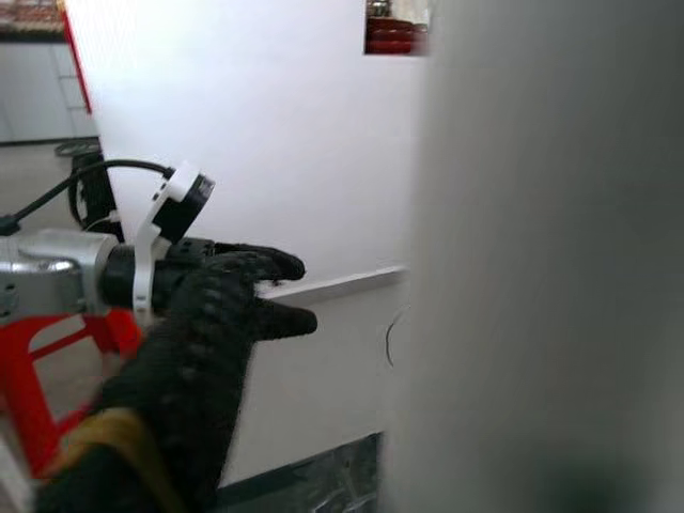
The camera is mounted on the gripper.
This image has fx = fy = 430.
viewer distance to point 600,263: 5in.
farther item, point 579,368 vs point 183,170: Point 183,170.
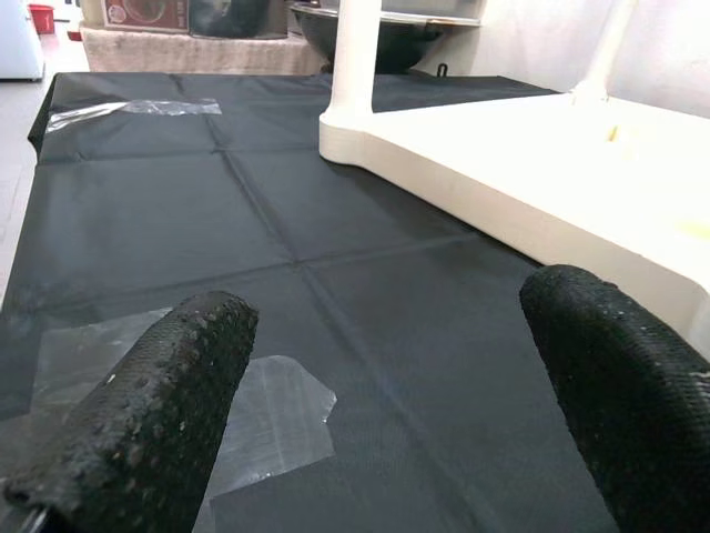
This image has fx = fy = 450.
viewer distance to point 140,444: 2in.
farther item, point 489,305 vs point 302,443: Point 489,305.
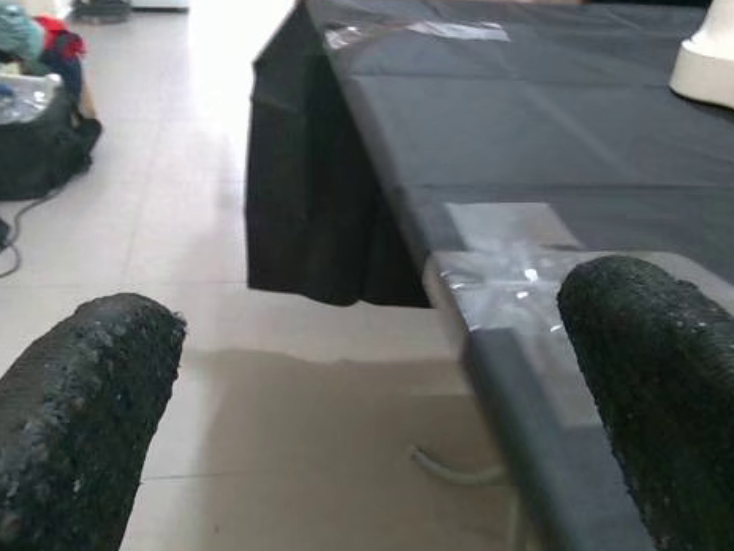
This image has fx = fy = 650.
viewer distance to point 252,162: 36in.
farther item, point 293,171 vs point 696,233: Point 293,171.
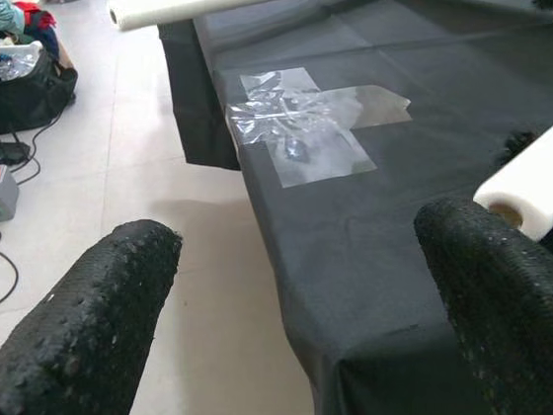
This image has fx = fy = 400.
viewer distance to point 407,177: 9in.
farther item, point 355,414 vs point 211,357: Point 211,357.
